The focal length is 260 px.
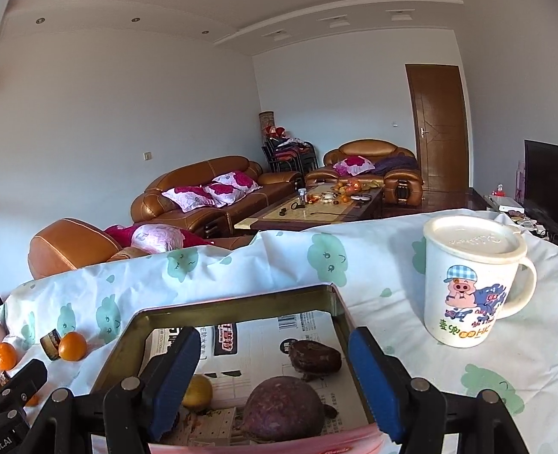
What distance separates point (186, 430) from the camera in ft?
0.462

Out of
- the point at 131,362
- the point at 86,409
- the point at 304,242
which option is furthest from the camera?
the point at 304,242

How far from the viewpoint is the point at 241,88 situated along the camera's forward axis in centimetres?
403.4

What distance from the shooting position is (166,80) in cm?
273.8

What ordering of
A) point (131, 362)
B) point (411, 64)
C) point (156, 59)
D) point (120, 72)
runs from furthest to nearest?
point (411, 64)
point (156, 59)
point (120, 72)
point (131, 362)

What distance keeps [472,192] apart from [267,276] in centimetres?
434.9

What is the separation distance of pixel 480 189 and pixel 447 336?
4.116 metres

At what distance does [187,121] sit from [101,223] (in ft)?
5.609

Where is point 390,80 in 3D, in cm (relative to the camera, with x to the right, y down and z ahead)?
(174.8, -238.5, 345.3)

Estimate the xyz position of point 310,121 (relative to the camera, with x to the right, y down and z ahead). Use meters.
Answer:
(0.531, -1.815, 4.219)

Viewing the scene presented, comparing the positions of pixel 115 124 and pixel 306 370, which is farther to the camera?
pixel 115 124

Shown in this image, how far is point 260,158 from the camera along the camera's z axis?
4.457 metres

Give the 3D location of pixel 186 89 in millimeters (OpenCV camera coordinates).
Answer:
(-1202, -1878, 3026)

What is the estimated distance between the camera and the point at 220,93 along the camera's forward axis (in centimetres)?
359.8

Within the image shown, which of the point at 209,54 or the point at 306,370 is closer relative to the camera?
the point at 306,370

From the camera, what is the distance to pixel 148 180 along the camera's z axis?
263.7cm

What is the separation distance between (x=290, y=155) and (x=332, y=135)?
85.1cm

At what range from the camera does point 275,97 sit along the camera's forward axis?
4337 mm

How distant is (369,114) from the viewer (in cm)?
378.5

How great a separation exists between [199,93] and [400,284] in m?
3.773

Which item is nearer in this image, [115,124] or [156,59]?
[115,124]

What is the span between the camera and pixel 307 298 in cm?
24.1

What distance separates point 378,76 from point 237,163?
2657mm
